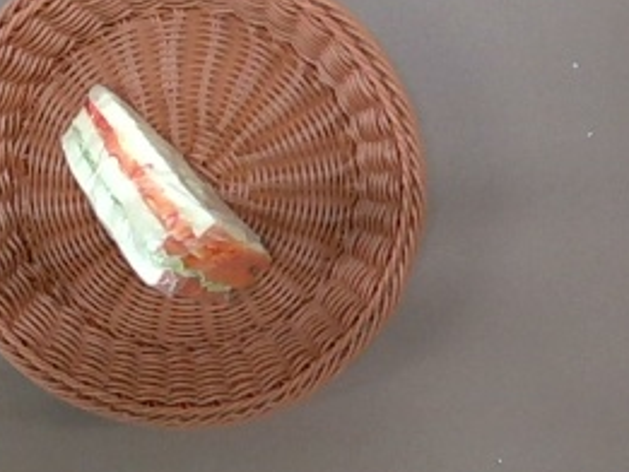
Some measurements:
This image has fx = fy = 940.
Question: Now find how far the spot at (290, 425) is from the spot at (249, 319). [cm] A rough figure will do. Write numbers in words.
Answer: Nine centimetres

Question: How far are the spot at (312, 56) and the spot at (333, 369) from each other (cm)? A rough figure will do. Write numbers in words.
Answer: Nineteen centimetres

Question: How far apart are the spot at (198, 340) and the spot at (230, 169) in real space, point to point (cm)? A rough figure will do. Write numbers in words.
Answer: Twelve centimetres

